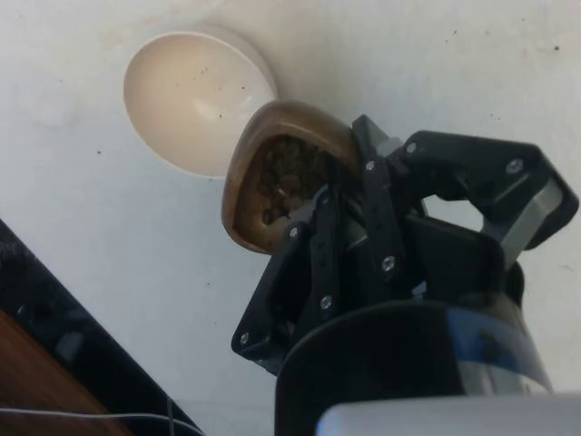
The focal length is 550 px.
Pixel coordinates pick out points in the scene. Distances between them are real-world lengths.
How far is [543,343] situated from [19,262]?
0.625m

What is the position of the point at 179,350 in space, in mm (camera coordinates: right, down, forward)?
(-146, 157, 714)

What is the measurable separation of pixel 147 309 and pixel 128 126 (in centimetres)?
25.8

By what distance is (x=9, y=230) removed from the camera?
624 mm

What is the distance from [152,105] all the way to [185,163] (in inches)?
2.00

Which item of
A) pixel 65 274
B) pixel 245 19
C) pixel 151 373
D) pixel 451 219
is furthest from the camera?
pixel 151 373

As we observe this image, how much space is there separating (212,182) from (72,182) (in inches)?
5.85

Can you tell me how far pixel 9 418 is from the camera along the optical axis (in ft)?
3.301

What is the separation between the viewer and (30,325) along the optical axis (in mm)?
823

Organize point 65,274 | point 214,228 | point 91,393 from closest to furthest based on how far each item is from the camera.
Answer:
point 214,228 < point 65,274 < point 91,393

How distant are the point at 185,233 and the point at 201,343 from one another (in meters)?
0.188

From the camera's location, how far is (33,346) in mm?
853

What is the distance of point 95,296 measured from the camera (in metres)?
0.672

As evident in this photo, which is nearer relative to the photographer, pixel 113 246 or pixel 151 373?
pixel 113 246

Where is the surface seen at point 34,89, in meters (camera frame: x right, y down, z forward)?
(-0.225, -0.121, 0.488)

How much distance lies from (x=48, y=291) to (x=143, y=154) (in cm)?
33.3

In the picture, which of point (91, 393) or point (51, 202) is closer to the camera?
point (51, 202)

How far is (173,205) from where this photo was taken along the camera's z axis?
1.792ft

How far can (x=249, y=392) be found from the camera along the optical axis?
0.748 metres

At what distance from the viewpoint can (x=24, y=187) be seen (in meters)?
0.572

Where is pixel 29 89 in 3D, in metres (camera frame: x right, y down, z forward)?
(-0.231, -0.121, 0.489)

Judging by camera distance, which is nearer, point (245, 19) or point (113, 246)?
point (245, 19)

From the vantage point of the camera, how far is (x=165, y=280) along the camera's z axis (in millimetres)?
625
